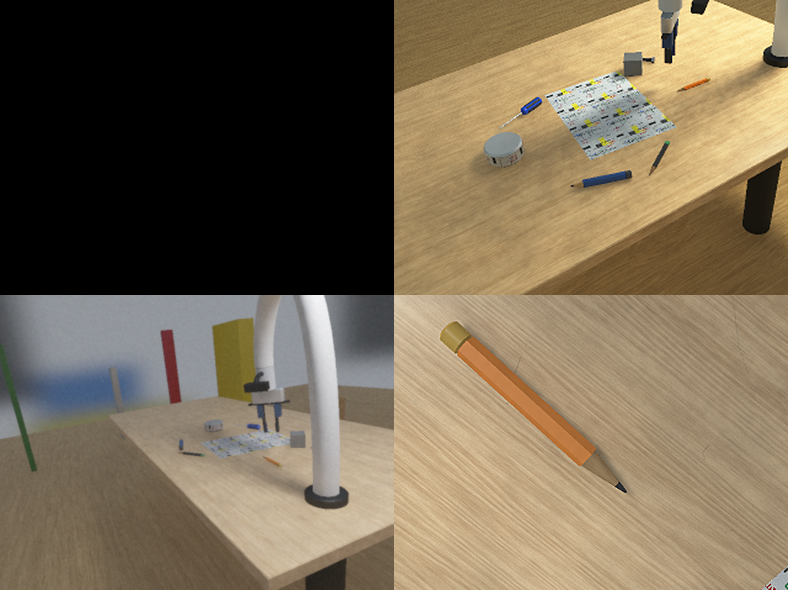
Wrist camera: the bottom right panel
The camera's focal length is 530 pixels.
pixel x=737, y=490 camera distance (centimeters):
21.7
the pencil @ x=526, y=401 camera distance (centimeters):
20.5
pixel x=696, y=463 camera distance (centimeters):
21.6
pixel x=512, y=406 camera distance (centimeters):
21.5
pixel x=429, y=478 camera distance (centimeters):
22.0
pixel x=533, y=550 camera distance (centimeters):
22.3
